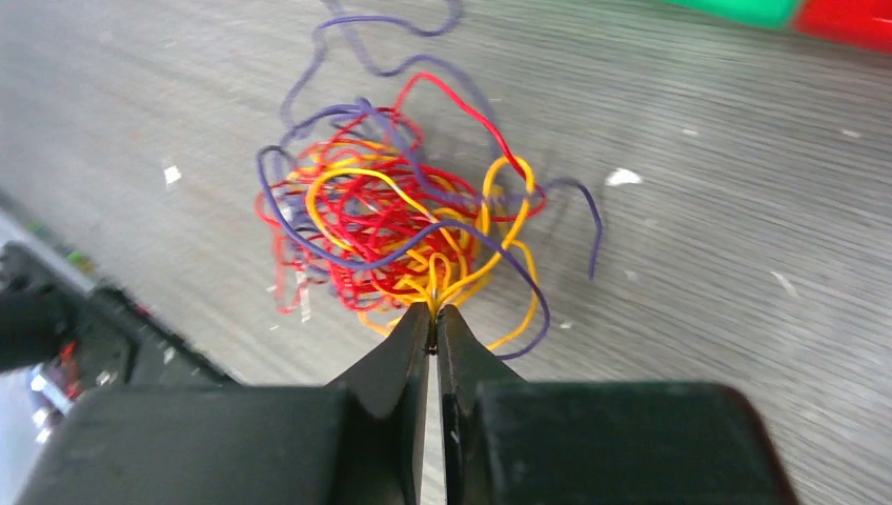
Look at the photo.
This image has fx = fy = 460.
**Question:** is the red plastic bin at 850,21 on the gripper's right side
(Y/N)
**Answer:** Y

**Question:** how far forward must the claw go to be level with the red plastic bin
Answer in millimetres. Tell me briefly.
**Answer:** Around 39 millimeters forward.

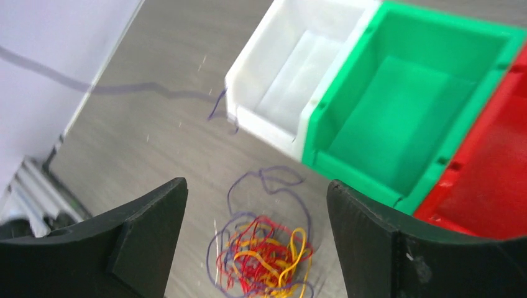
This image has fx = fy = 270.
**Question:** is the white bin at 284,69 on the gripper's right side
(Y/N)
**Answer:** Y

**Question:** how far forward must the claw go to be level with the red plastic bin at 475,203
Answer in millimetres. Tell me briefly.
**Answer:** Around 45 millimeters forward.

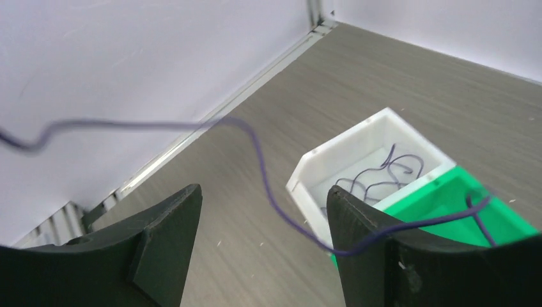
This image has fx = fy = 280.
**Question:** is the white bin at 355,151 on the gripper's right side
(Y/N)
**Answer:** Y

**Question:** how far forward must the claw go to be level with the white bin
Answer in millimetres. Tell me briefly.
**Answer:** Around 192 millimeters forward.

